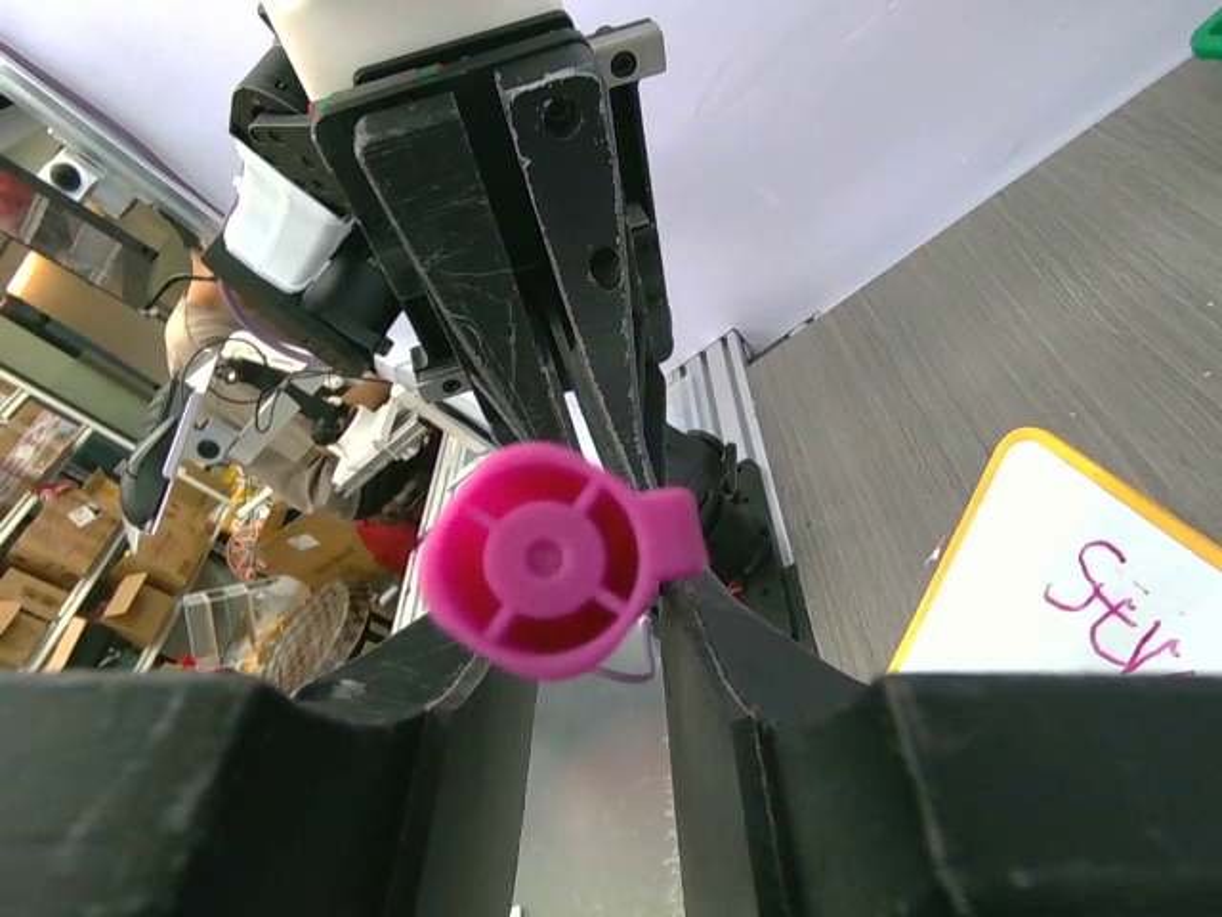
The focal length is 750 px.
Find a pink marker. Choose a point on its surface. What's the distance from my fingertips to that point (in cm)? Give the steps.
Where the fingertips would meet: at (599, 548), depth ≈ 14.9 cm
Pink marker: at (545, 554), depth ≈ 6.5 cm
Ahead = object depth - fingertip depth = 6.5 - 14.9 = -8.4 cm
Right of the fingertips ≈ -0.3 cm
Down from the fingertips ≈ -1.0 cm
Straight-line distance = √(ahead² + right² + down²) = √((-8.4)² + (-0.3)² + (-1.0)²) = 8.5 cm
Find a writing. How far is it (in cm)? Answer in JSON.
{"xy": [1121, 644], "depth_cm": 28.8}
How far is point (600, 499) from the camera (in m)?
0.067
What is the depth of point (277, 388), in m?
0.821
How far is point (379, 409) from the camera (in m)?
1.461
